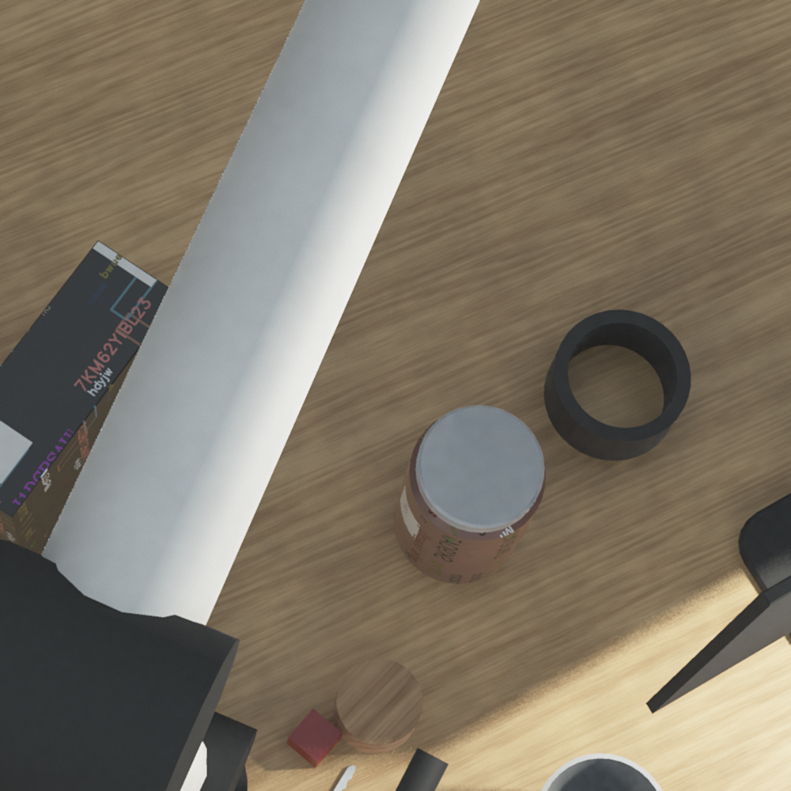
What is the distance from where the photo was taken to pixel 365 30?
3.335ft

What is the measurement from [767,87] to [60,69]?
0.520 meters

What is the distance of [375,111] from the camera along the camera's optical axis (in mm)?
1007

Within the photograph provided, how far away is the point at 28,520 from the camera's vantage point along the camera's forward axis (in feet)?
4.643

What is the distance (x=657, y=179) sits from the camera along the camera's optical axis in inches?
67.58

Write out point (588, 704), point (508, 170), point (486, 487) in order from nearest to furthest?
point (486, 487) < point (588, 704) < point (508, 170)

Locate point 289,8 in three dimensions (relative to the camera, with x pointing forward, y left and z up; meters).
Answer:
(1.733, 0.078, 0.285)

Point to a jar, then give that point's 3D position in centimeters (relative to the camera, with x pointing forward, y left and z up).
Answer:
[468, 493], at (147.9, -4.6, -6.2)

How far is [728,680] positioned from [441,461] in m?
0.279

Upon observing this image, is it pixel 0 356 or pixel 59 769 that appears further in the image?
pixel 0 356

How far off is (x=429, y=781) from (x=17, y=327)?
0.446m

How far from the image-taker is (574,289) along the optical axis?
1.685m

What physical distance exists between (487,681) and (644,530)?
15.4 cm

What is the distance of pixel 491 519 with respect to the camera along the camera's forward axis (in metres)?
1.476

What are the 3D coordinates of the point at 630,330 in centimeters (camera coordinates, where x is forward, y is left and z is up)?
(164.0, -16.4, 4.5)

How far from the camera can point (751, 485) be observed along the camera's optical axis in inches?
65.02

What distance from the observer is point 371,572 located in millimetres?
1609

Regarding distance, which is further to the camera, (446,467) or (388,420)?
(388,420)
